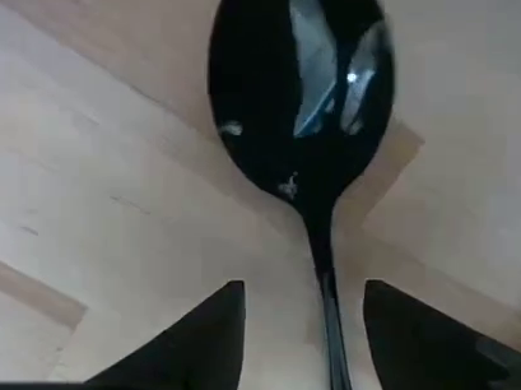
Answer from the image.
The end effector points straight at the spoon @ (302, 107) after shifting 0.00 m to the left and 0.05 m up.
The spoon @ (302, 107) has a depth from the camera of 0.09 m.
